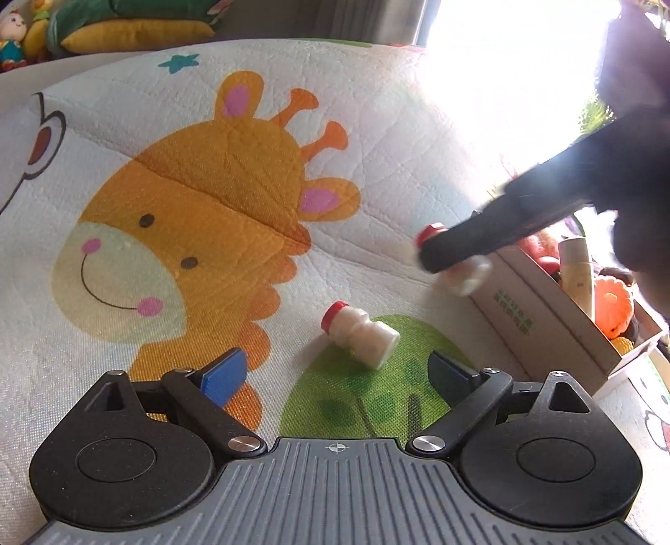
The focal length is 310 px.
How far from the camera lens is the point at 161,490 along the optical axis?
1.63 inches

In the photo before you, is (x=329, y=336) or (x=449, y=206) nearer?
(x=329, y=336)

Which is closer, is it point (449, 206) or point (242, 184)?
point (242, 184)

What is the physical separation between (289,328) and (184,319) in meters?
0.065

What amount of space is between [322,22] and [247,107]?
691mm

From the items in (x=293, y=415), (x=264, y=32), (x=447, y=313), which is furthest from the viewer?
(x=264, y=32)

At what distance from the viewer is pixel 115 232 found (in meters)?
0.210

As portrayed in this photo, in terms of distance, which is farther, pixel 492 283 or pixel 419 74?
pixel 419 74

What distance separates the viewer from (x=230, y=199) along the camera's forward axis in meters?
0.256

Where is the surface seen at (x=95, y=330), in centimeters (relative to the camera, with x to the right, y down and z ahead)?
(-14.1, 3.2, 14.3)

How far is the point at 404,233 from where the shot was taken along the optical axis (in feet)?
1.033

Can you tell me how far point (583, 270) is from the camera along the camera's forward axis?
17.7 cm

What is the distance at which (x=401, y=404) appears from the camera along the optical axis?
0.525 ft

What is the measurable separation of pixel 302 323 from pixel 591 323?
0.196 m

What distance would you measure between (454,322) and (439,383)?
4.76 inches

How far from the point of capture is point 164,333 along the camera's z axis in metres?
0.159

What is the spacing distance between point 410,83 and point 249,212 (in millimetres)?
256

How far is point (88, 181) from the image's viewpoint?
205 mm

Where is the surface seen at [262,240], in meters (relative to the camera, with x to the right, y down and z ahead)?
(-0.061, -0.031, 0.257)

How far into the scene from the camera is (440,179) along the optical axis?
0.337 meters

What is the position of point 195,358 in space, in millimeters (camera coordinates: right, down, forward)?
(-74, 43, 151)

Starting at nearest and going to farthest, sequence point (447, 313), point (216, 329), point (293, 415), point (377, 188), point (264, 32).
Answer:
point (293, 415) < point (216, 329) < point (447, 313) < point (377, 188) < point (264, 32)

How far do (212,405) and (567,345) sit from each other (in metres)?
0.220
